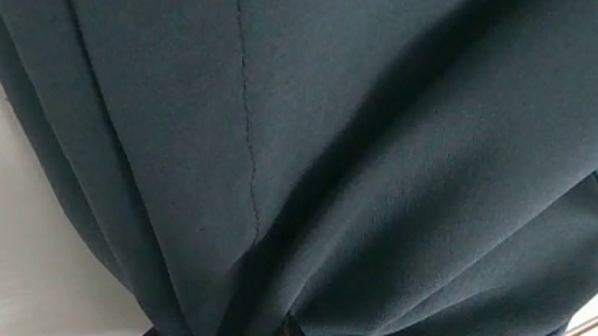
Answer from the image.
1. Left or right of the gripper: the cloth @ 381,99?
right
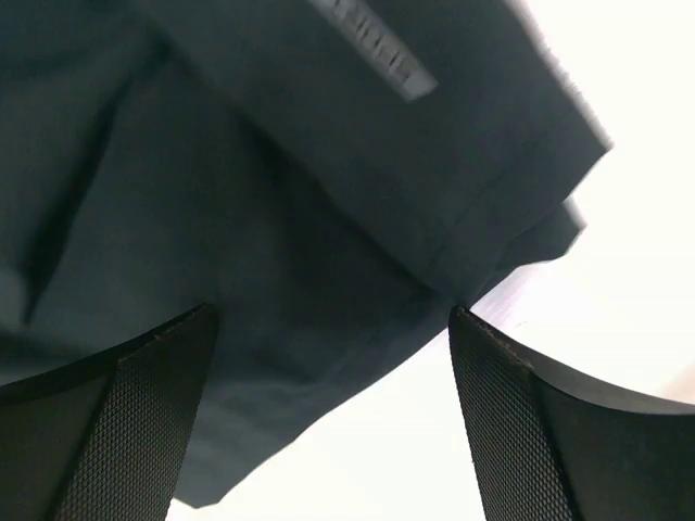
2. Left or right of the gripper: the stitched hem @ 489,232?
right
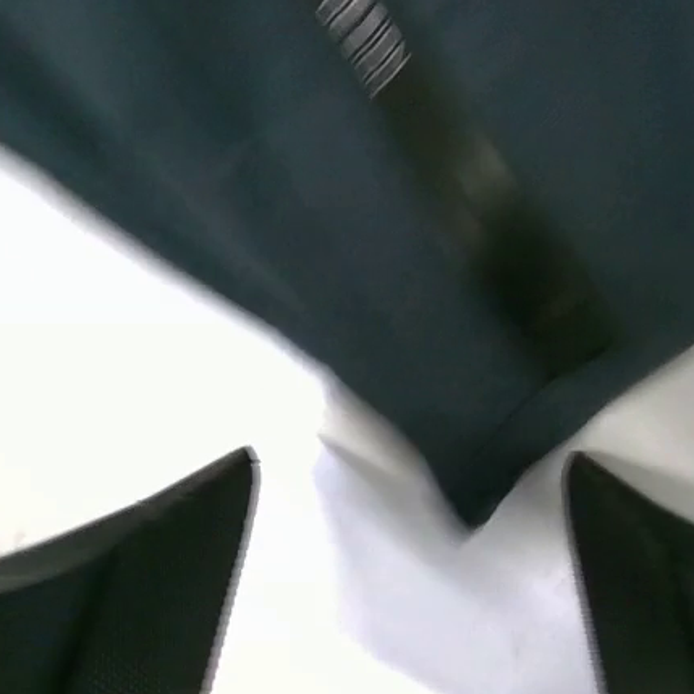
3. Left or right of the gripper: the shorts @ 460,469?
right
